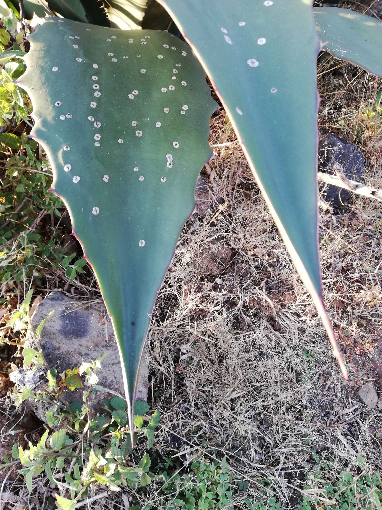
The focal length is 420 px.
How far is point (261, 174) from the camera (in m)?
0.376
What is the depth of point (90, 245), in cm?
43.3
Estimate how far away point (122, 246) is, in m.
0.444
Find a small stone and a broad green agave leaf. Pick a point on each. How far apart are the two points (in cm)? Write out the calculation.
Small stone: pixel (76, 349), depth ≈ 73.6 cm
Broad green agave leaf: pixel (120, 155), depth ≈ 49.3 cm
Offset in the image plane ≈ 30.7 cm
Depth offset = 73.6 − 49.3 = 24.3 cm
Total distance = √(offset in the image plane² + depth offset²) = √(30.7² + 24.3²) = 39.2 cm
